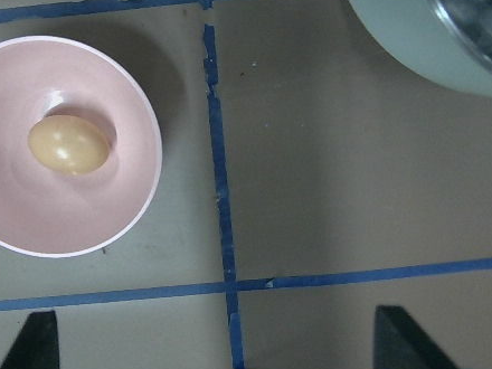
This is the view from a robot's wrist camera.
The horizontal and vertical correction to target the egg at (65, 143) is 9 cm to the left and 3 cm up.
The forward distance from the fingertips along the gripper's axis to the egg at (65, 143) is 21 cm.
